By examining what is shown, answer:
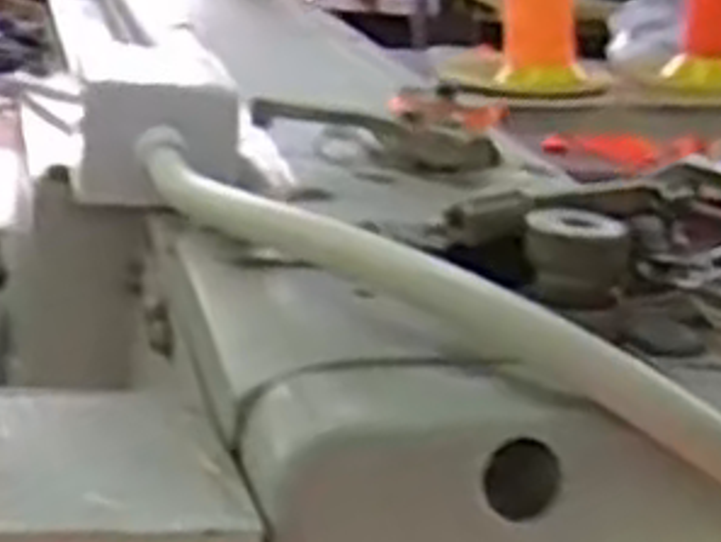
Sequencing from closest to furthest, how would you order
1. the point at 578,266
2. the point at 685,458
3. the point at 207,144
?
1. the point at 685,458
2. the point at 578,266
3. the point at 207,144

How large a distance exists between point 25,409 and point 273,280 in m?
0.059

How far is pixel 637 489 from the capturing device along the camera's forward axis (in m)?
0.227

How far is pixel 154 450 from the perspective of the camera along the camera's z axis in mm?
235

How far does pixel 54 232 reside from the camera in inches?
14.24

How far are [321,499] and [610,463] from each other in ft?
0.143

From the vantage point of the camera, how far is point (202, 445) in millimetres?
237

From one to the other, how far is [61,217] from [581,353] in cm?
16.9

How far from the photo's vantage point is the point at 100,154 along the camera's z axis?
13.58 inches

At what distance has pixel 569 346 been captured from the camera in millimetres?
229

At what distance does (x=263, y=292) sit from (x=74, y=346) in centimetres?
9.7

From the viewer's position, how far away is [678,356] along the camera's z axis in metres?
0.257

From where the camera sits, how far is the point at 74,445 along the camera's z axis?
0.233m

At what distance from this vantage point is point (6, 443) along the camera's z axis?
0.753ft

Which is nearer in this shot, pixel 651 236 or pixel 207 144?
pixel 651 236

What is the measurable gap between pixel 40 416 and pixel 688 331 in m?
0.109

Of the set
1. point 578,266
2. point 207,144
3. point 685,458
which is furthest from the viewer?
point 207,144

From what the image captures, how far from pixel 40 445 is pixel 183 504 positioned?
0.089 feet

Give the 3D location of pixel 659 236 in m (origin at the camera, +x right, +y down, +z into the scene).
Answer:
(0.052, -0.006, 0.272)

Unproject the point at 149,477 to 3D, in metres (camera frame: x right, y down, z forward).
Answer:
(-0.032, 0.031, 0.226)

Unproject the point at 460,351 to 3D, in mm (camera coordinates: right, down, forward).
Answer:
(16, 13, 240)

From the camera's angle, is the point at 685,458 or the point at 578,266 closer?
the point at 685,458
